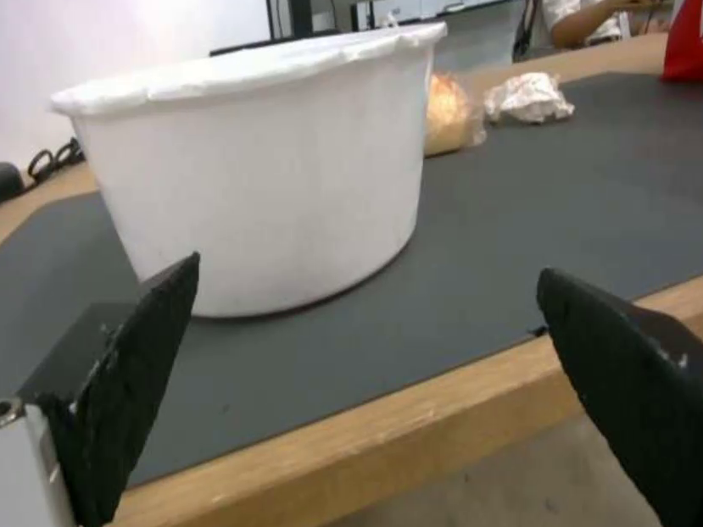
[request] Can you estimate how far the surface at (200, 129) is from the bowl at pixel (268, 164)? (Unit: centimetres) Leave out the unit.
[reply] 3.0
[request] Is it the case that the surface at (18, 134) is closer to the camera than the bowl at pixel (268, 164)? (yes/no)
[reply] no
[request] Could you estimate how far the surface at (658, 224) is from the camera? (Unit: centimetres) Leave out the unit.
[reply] 24.9
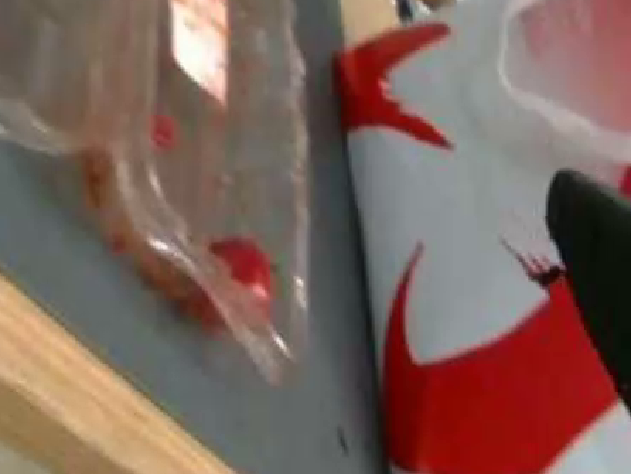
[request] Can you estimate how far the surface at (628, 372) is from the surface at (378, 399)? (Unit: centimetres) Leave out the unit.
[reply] 32.2
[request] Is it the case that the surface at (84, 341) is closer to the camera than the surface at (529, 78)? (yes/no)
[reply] yes
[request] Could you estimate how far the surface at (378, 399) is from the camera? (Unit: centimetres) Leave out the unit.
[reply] 42.7
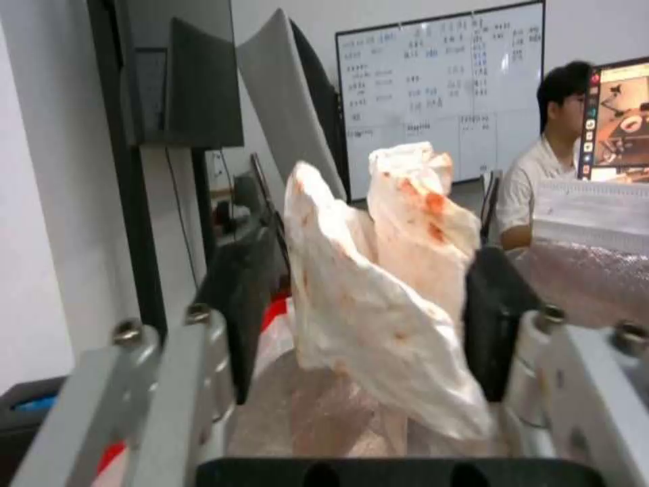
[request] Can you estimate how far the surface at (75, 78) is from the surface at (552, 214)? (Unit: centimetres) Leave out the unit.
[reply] 84.3
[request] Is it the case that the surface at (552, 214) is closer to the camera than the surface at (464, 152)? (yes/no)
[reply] yes
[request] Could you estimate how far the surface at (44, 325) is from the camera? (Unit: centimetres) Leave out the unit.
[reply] 60.8
